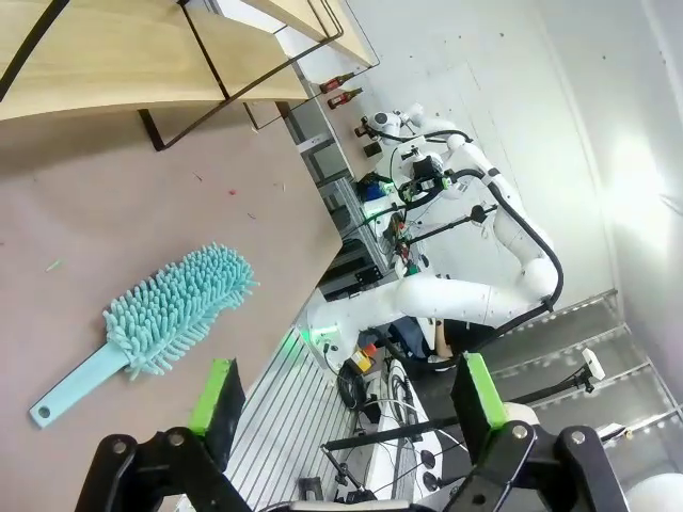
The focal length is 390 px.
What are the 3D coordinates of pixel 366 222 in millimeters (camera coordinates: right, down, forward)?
(138, -218, 2140)

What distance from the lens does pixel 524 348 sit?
363.7 cm

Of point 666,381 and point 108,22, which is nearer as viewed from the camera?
point 108,22

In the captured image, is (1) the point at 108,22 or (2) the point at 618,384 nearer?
(1) the point at 108,22

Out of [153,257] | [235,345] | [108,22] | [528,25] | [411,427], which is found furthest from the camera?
[528,25]

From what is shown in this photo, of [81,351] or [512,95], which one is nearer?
[81,351]

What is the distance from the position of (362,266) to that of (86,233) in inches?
79.04

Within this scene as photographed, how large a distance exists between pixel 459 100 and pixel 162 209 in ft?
10.08

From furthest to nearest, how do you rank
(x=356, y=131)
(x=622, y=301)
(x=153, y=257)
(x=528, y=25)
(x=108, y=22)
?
(x=622, y=301), (x=528, y=25), (x=356, y=131), (x=153, y=257), (x=108, y=22)

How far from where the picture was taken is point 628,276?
286.5 cm

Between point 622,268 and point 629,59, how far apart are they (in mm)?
2106

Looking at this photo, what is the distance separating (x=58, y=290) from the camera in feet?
1.18

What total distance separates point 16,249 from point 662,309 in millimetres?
3509

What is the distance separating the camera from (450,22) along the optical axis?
275.3cm

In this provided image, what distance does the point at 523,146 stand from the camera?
302.0 centimetres

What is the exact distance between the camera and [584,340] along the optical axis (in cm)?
326.5

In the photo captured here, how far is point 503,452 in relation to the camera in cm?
8.5

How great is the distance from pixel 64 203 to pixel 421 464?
1.36m

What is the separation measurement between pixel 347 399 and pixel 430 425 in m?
0.50

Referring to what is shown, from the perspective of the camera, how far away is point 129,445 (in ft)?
0.28

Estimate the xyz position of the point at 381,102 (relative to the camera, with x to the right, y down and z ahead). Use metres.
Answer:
(0.355, -1.414, 3.245)

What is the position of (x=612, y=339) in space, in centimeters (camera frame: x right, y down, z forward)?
(261.4, 75.6, 305.3)

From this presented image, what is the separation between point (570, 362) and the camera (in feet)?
10.36
